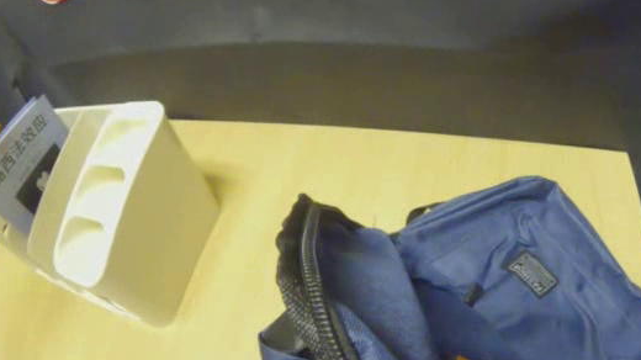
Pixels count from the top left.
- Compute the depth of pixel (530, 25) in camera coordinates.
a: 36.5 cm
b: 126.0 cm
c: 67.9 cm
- a
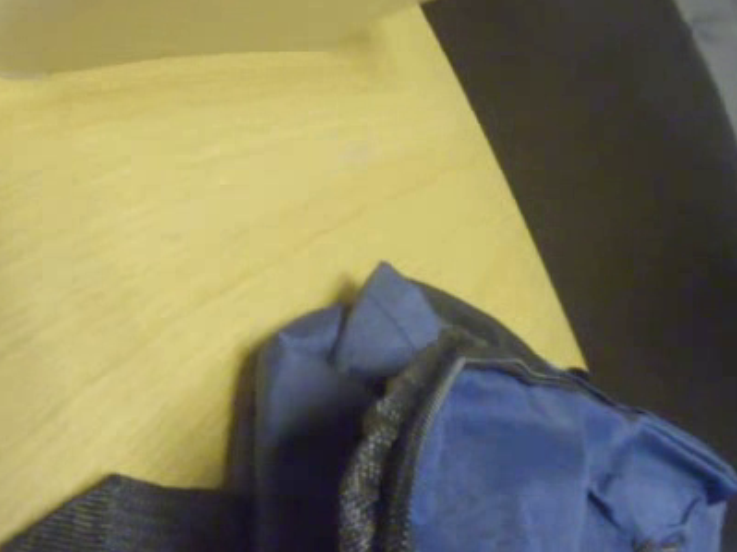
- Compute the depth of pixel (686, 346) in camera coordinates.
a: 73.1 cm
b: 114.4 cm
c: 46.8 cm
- c
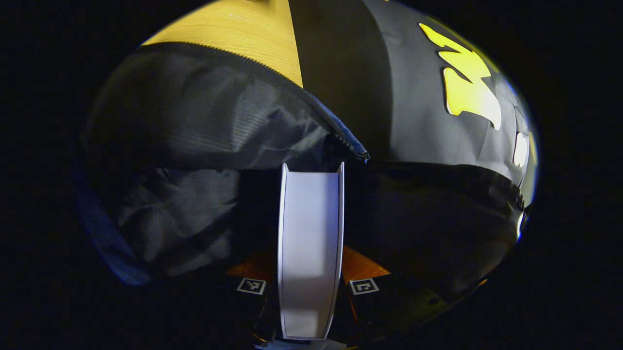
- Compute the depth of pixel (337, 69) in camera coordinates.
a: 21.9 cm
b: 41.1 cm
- a
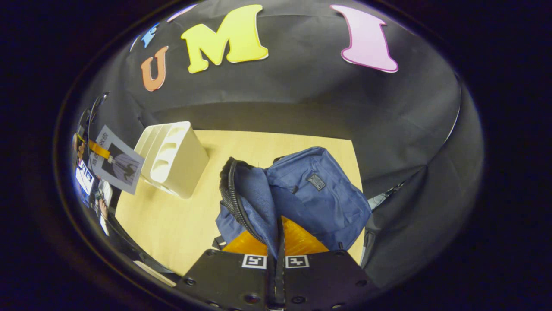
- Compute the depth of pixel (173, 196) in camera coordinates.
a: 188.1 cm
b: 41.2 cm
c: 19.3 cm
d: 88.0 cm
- b
